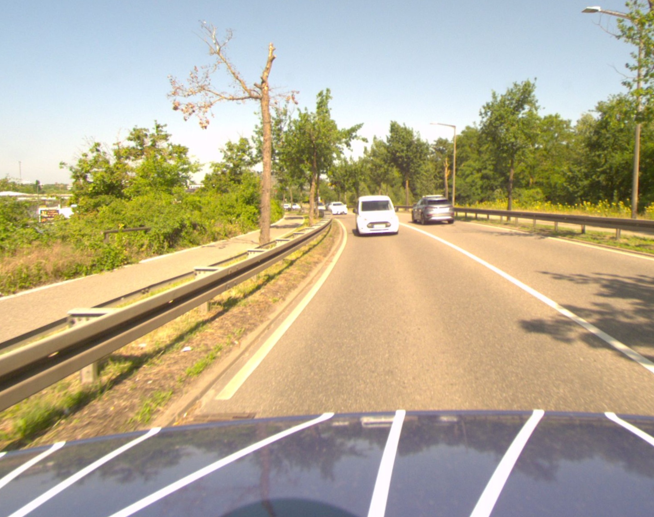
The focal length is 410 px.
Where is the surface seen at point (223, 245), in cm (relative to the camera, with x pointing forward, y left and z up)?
(1571, 349, 56)

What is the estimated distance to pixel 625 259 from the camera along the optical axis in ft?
28.9

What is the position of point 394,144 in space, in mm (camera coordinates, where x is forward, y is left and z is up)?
(40941, -7331, 11851)

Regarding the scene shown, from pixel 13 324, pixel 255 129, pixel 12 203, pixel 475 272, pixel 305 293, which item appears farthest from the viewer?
pixel 255 129

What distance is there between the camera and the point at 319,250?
43.3 feet

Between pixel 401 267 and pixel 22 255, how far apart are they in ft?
24.4

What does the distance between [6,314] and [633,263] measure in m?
11.4

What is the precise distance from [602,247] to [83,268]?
40.8 feet

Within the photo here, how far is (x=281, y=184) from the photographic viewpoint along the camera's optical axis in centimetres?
7794

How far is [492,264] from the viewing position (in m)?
9.49

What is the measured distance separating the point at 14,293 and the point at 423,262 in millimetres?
8007

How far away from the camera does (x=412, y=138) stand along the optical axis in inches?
1625

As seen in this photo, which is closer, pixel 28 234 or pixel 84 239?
pixel 28 234

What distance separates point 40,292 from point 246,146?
84.0 feet

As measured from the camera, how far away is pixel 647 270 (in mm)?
7506

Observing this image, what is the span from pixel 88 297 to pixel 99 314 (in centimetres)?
131

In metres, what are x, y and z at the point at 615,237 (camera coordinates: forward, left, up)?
(12.69, -10.12, 0.64)

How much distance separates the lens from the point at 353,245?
15.7 m

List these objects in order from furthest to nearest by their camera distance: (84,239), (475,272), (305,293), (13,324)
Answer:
(84,239) > (475,272) > (305,293) > (13,324)

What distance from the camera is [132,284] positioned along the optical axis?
883cm

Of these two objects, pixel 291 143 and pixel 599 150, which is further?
pixel 599 150

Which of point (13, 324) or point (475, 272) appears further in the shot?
point (475, 272)

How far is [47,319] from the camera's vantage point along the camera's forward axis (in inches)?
257
